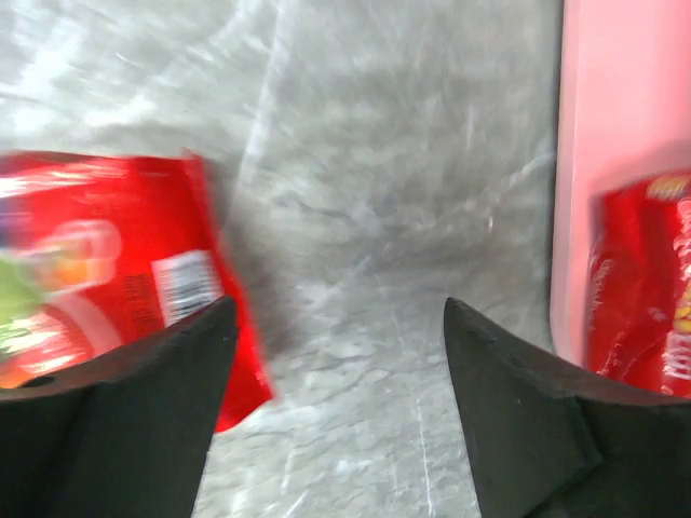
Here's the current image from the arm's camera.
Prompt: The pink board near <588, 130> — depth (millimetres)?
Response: 252 millimetres

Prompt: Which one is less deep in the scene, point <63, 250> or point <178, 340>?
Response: point <178, 340>

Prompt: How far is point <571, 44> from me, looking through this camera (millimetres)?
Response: 250 millimetres

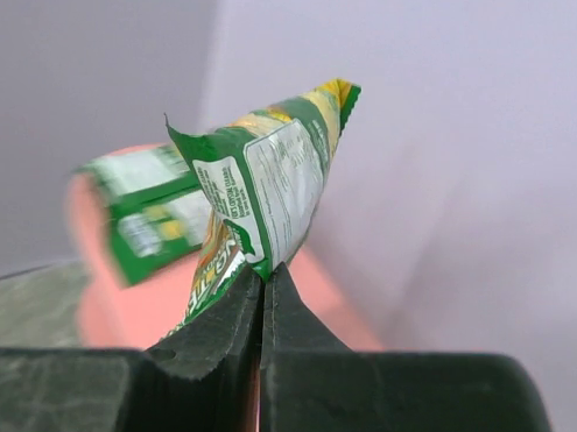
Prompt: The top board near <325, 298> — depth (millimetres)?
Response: 383 millimetres

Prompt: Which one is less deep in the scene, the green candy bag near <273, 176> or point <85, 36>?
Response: the green candy bag near <273, 176>

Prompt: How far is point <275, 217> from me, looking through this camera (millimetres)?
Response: 131 millimetres

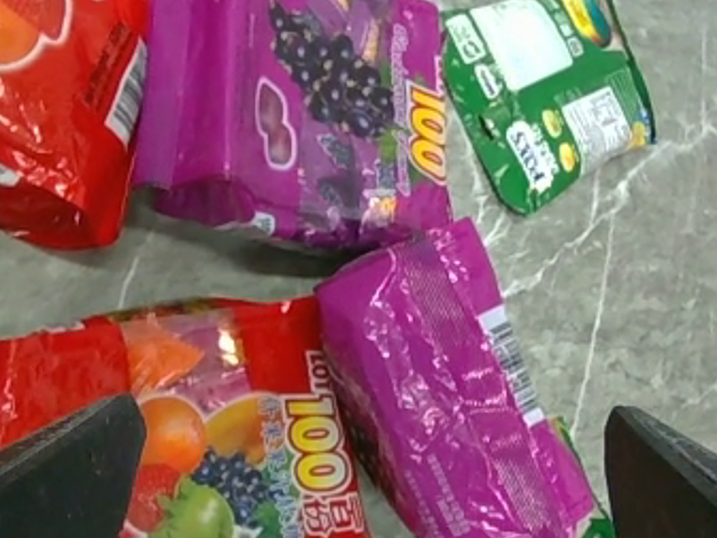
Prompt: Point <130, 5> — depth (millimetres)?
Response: 356 millimetres

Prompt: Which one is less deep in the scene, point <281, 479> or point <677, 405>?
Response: point <281, 479>

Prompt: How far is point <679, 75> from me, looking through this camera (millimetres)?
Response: 672 millimetres

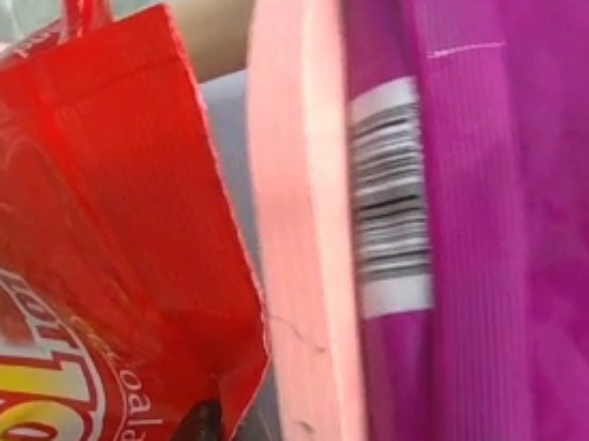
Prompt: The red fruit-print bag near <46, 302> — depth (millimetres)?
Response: 153 millimetres

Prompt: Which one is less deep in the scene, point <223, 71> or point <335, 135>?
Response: point <335, 135>

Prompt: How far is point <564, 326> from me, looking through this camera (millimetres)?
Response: 148 millimetres

